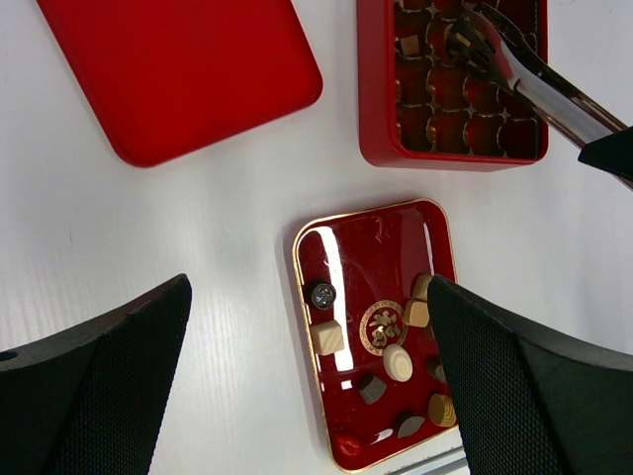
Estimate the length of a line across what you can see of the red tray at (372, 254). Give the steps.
Physical size ≈ 23.5 cm
Opposite edges: (364, 212), (409, 447)
Apparent size = sqrt((409 - 364)^2 + (447 - 212)^2) = 239 px
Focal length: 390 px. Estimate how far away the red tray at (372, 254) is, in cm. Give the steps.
Depth = focal length * physical size / apparent size = 390 * 23.5 / 239 = 38.3 cm
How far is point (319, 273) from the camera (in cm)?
36.0
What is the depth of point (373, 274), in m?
0.380
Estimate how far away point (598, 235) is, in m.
0.504
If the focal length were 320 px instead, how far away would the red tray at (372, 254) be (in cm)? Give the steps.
Depth = focal length * physical size / apparent size = 320 * 23.5 / 239 = 31.5 cm
